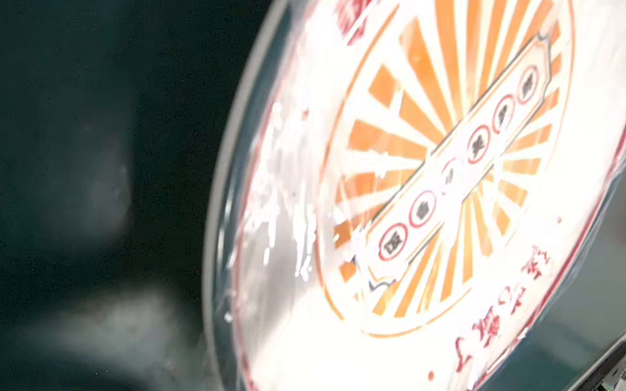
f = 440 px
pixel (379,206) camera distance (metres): 0.11
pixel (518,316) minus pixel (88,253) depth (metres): 0.12
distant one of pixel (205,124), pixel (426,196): pixel (426,196)
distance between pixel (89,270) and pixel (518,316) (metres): 0.19
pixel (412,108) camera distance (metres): 0.11
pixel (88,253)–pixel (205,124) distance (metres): 0.03
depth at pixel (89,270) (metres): 0.08
